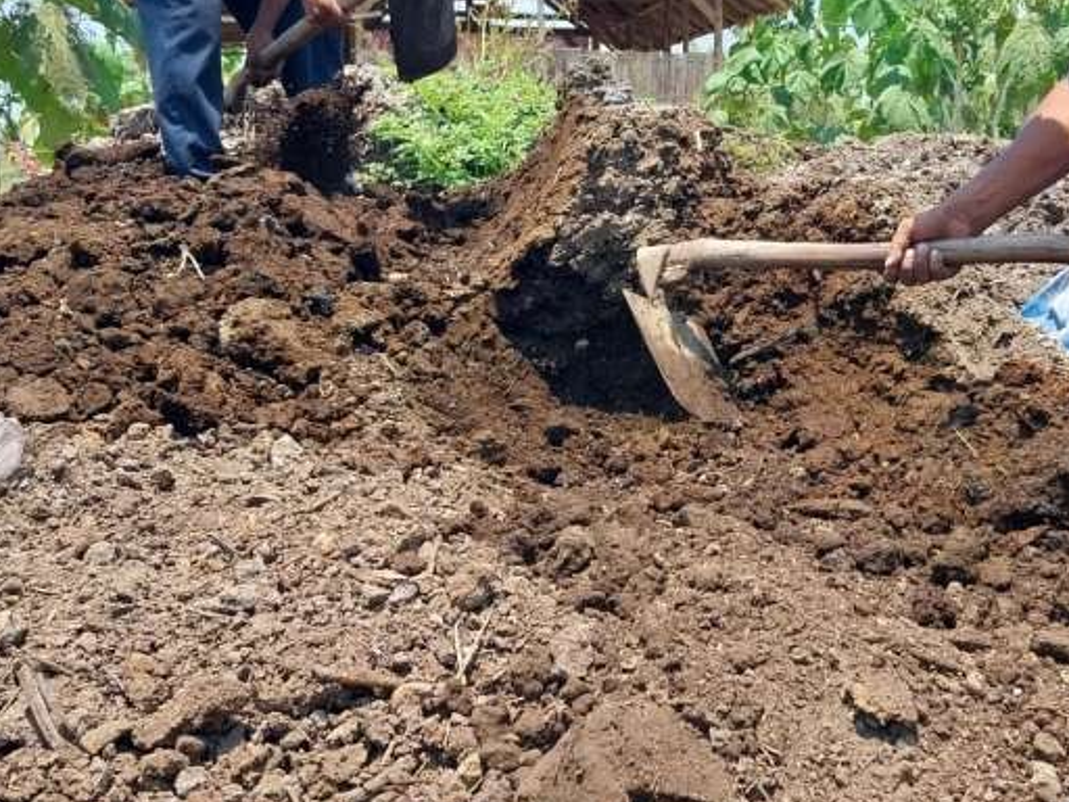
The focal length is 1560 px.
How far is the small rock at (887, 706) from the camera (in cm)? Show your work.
Edge pixels: (845, 702), (917, 702)
True size: about 10.6 cm
Size in pixels = 917 - 845 = 72 px
Distance = focal length * true size / size in pixels = 1560 * 10.6 / 72 = 229.7 cm
